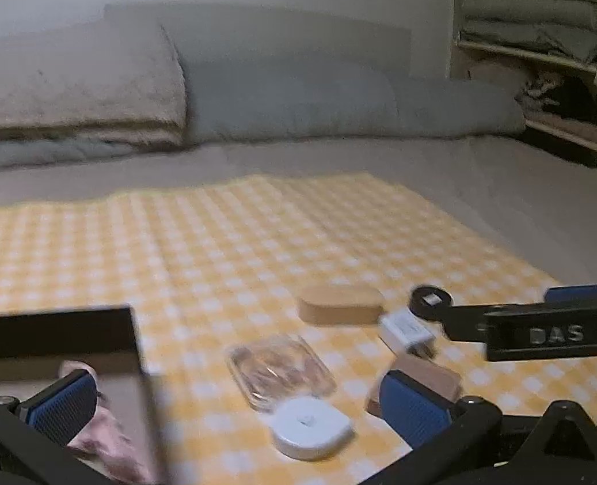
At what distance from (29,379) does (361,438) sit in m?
0.272

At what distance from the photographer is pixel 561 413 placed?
81 millimetres

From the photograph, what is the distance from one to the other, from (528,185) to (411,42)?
3.052 ft

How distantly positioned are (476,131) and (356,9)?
0.628m

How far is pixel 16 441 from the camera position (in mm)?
65

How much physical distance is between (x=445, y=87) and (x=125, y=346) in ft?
4.837

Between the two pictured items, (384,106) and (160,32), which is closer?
(160,32)

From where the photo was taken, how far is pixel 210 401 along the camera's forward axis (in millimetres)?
315

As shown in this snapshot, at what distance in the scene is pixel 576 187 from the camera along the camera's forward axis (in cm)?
102.4

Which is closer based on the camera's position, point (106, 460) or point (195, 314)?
point (106, 460)

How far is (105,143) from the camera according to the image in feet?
3.047

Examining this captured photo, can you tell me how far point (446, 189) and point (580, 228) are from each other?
12.09 inches

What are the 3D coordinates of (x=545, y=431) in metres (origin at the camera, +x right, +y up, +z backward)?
(0.055, -0.039, -0.075)

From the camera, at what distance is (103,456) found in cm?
21.8

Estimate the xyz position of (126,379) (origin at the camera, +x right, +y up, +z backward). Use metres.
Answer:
(-0.141, -0.113, -0.323)

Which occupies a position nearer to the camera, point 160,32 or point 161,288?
point 161,288

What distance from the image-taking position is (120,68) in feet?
2.930

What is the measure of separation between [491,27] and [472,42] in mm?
120

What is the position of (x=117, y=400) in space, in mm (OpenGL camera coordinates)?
(-140, -123, -299)

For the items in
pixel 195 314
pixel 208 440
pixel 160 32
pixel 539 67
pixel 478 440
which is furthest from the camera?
pixel 539 67

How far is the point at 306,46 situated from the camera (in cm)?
142.6

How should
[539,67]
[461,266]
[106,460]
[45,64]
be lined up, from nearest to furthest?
1. [106,460]
2. [461,266]
3. [45,64]
4. [539,67]

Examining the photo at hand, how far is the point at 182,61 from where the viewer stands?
122.2 cm
